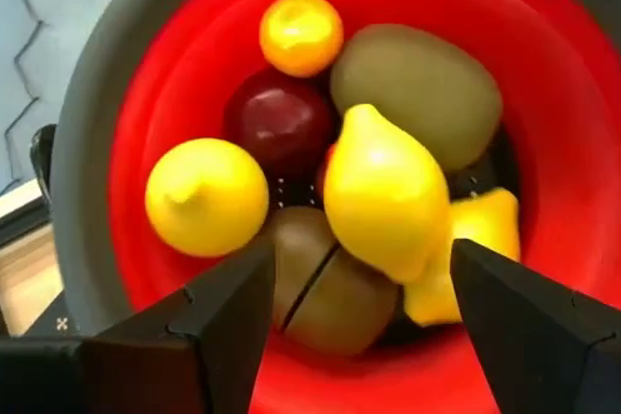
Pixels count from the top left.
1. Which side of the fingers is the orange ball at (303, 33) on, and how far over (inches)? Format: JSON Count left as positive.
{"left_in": 0.7}
